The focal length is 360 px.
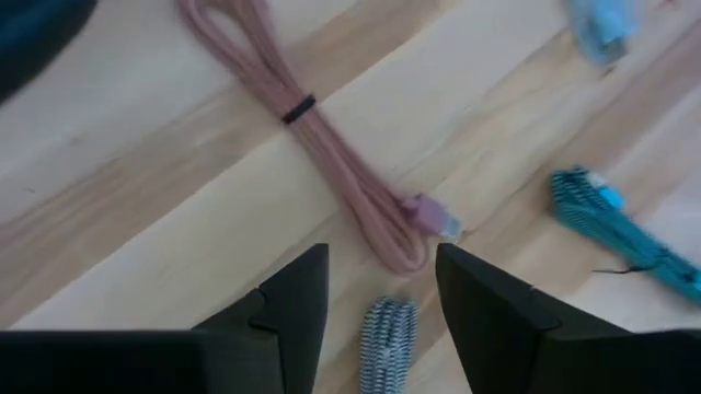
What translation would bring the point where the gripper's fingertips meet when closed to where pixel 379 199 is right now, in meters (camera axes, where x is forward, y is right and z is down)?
(0.059, 0.003, -0.019)

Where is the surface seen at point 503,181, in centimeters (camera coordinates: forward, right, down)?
(19.0, 8.1, -1.0)

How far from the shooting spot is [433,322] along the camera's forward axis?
0.602 feet

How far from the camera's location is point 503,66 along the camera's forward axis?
18.6 cm

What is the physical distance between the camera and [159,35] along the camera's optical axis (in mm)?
139

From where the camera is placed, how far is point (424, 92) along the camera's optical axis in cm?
17.4

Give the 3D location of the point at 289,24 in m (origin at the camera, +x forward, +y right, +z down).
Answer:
(0.154, -0.028, -0.077)

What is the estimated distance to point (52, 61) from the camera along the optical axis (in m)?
0.13

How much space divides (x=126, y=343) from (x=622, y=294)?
0.893 feet

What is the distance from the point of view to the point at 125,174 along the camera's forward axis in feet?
0.46

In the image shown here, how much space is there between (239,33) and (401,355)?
163mm

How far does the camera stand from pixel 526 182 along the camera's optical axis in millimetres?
195

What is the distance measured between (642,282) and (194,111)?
27.9 centimetres

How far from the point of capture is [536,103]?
0.635 feet

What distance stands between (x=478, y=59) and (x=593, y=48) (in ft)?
0.26

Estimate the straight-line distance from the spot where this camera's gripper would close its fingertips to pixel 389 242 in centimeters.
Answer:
6.0

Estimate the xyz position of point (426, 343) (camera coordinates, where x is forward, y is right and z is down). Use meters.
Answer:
(0.183, 0.038, 0.074)

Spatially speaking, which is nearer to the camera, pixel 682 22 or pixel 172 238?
pixel 172 238

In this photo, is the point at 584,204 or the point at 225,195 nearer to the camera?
the point at 225,195

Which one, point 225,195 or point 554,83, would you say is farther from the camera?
point 554,83

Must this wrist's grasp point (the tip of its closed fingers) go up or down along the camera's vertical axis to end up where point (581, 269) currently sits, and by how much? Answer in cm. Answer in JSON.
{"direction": "down", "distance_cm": 2.2}

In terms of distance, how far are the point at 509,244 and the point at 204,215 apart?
15.6 cm

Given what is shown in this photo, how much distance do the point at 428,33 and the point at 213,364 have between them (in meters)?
0.18

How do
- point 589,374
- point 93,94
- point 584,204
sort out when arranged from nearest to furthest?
point 589,374
point 93,94
point 584,204

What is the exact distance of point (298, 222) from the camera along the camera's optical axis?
0.525ft

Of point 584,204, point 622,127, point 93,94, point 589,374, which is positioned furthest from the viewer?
point 622,127

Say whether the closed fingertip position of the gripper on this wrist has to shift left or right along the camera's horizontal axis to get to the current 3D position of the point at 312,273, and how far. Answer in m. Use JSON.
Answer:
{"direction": "left", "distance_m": 0.020}
